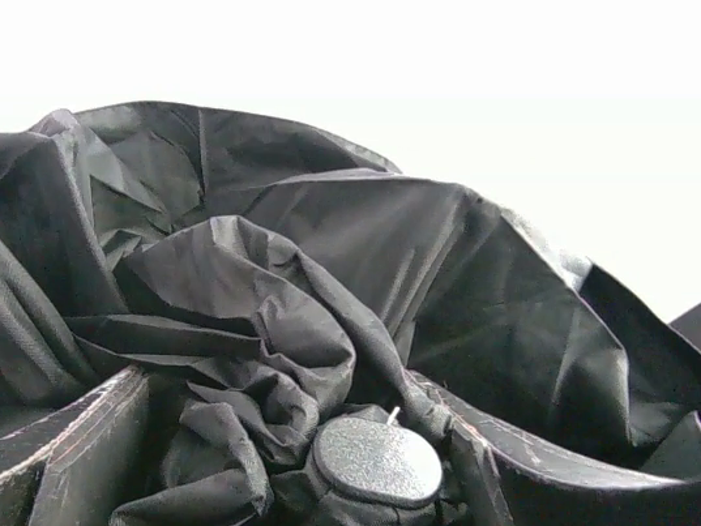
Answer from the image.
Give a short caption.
Crumpled black fabric bunched up around a gripper against a white background.
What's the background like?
The background is a plain, bright white area.
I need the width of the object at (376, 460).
About 2.5 centimetres.
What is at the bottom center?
It's a rounded object with a speckled grey top, partly surrounded by black fabric.
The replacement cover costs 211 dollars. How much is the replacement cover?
The replacement cover costs 211 dollars.
